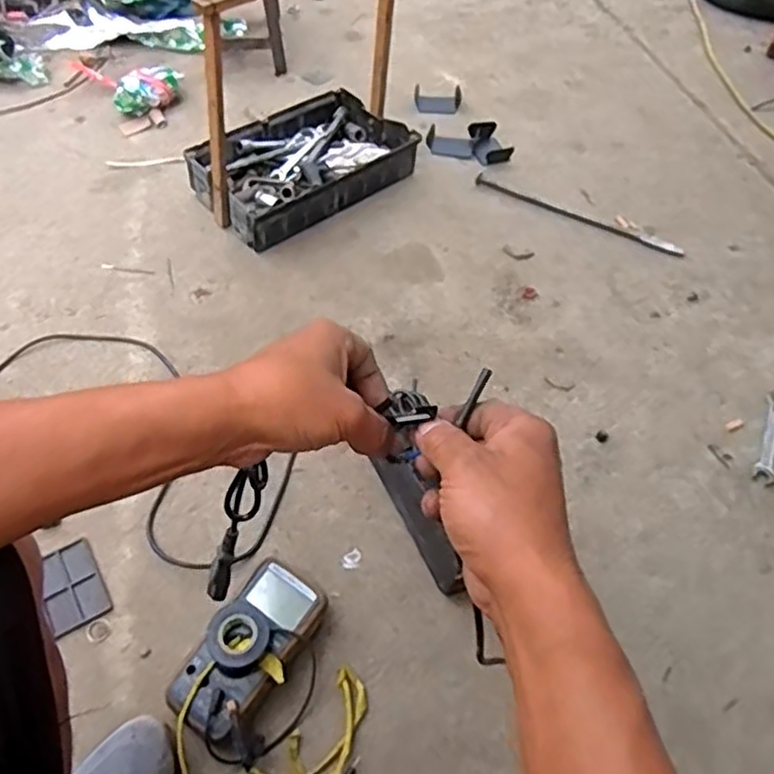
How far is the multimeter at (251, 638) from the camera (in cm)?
71.7
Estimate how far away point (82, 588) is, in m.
0.762
